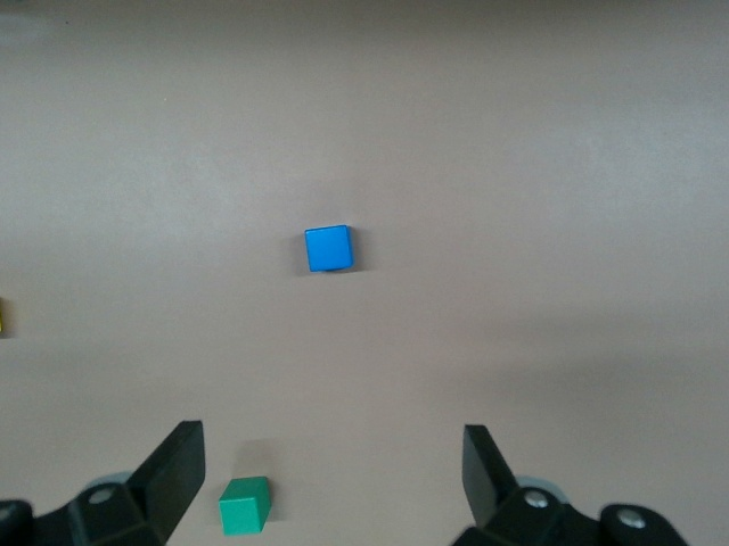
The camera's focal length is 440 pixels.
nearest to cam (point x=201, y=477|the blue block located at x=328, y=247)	Point x=201, y=477
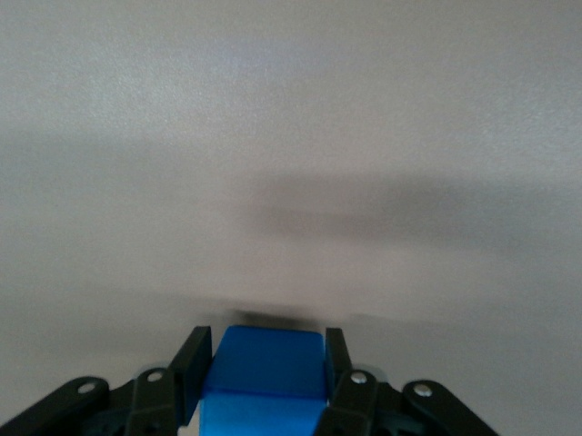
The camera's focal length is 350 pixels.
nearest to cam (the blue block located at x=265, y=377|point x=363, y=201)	The blue block located at x=265, y=377
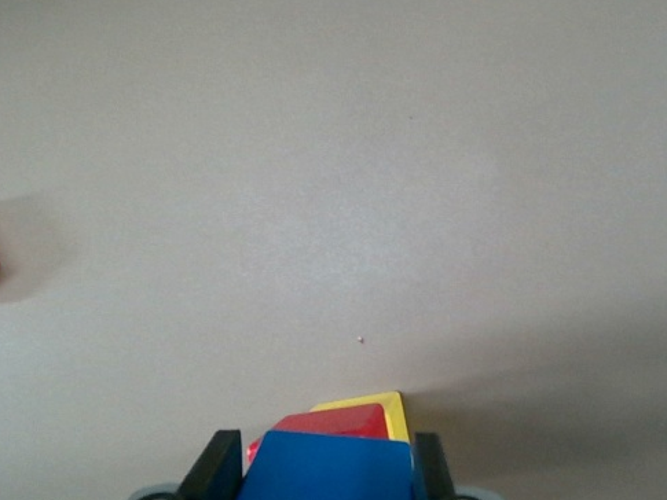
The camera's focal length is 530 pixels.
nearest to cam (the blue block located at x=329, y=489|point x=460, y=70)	The blue block located at x=329, y=489
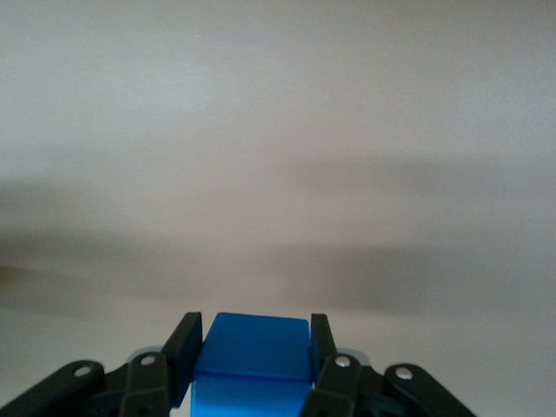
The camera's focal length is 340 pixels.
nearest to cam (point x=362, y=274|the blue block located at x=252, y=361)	The blue block located at x=252, y=361
